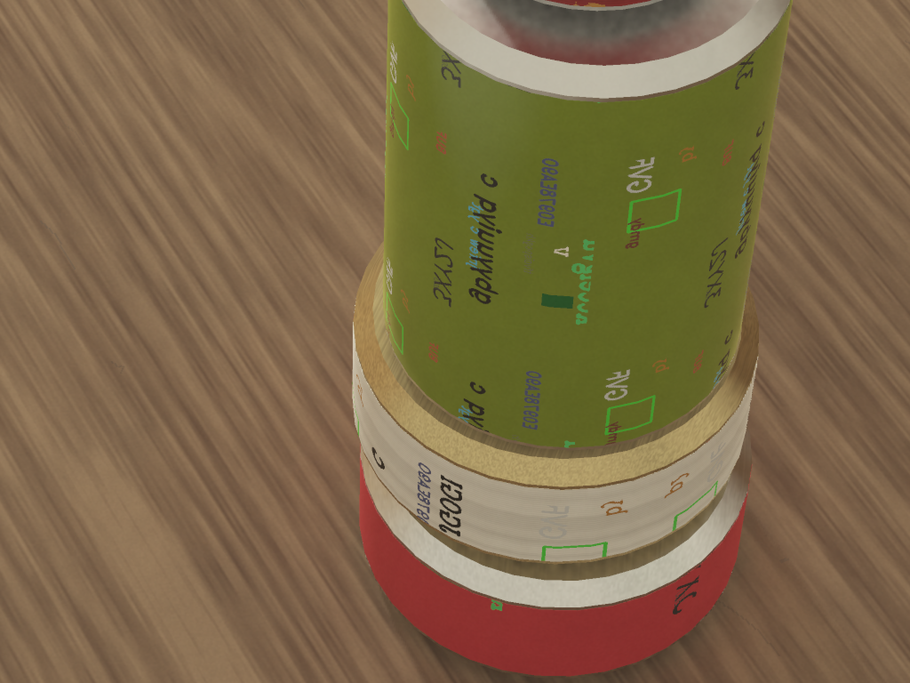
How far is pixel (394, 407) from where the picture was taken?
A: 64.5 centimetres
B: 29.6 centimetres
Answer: A
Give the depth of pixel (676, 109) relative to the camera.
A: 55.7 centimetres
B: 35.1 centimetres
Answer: A
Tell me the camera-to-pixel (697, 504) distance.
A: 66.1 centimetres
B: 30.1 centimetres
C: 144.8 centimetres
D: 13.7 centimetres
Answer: A
